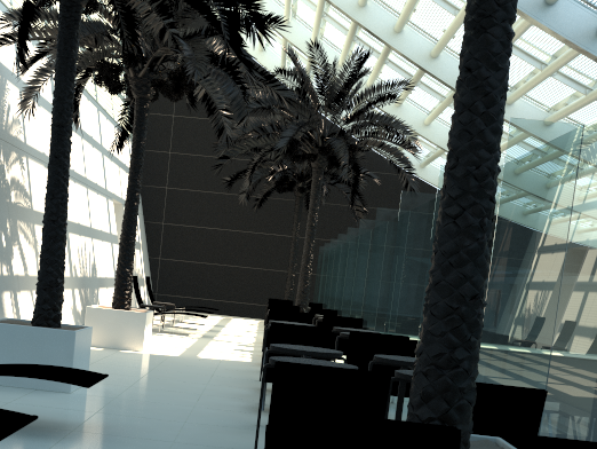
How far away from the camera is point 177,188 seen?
35351mm

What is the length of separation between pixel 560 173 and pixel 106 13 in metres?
10.2

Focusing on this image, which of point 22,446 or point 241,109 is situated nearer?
point 22,446

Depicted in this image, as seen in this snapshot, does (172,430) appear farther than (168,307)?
No

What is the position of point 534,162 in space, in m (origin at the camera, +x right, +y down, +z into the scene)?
(1.64, -0.41, 7.34)

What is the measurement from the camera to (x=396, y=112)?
2904 cm

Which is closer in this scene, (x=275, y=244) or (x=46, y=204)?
(x=46, y=204)

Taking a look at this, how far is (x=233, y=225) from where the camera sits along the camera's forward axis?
35333 millimetres

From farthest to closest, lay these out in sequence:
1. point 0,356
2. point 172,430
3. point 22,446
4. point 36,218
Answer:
point 36,218
point 0,356
point 172,430
point 22,446

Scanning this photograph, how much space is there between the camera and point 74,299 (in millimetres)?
20746

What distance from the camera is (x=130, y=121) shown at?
18211mm

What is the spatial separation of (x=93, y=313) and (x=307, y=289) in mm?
8571

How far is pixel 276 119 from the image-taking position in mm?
23908

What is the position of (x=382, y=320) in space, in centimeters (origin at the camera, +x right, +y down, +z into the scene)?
(131, 150, 1576)

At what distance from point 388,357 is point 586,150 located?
281cm

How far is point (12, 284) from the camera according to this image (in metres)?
15.7

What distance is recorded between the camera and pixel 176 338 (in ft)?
66.5

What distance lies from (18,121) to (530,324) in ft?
42.0

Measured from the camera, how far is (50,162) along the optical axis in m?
10.7

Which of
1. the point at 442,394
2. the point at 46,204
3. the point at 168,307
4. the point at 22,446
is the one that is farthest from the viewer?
the point at 168,307

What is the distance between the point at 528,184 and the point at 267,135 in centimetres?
1491

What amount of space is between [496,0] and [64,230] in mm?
6676

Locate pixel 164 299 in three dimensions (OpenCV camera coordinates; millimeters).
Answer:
(-4742, 2613, 35116)
